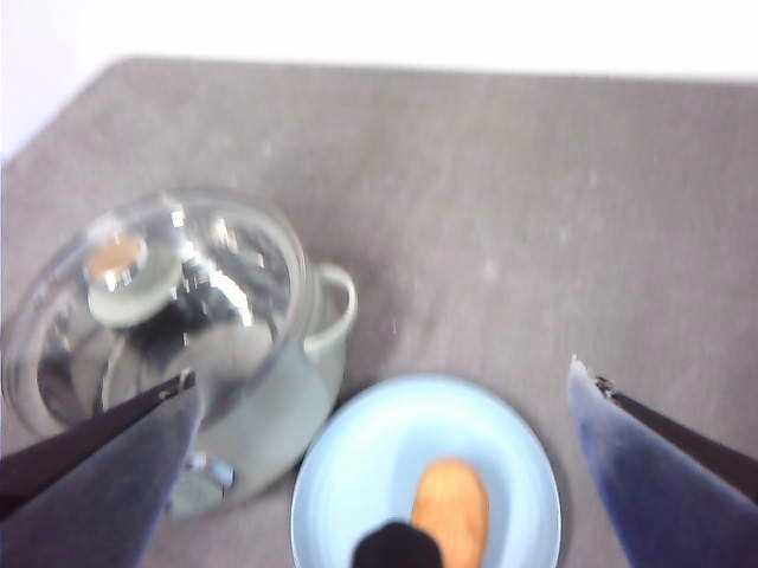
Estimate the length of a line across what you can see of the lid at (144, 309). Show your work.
Physical span ≈ 23.5 cm
Opposite edges: (13, 321), (303, 295)
Span in pixels = √((303 − 13)² + (321 − 295)²) = 291 px
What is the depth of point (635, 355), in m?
0.463
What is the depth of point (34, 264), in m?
0.673
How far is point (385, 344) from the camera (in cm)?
51.5
